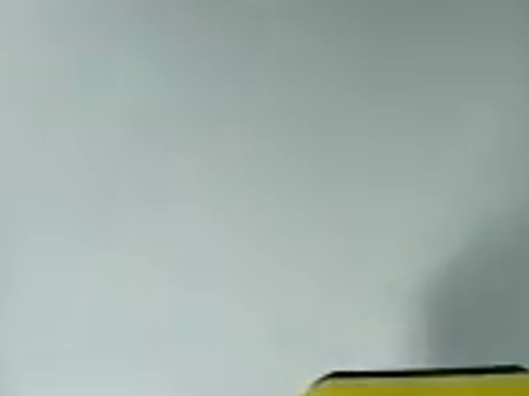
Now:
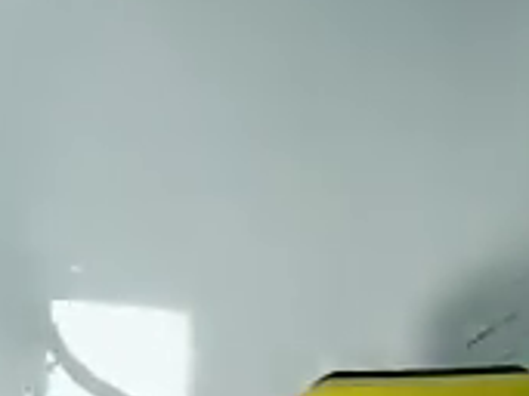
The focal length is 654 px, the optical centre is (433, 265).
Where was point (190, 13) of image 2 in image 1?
out of view
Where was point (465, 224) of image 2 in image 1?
out of view
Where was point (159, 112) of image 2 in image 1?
out of view
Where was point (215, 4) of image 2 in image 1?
out of view
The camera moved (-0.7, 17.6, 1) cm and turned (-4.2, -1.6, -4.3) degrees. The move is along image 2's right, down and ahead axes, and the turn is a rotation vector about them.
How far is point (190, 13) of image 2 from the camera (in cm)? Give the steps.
In image 1: out of view, so can't triangulate
Depth: about 16.9 cm
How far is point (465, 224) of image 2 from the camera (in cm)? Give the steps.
In image 1: out of view, so can't triangulate
Depth: about 17.4 cm
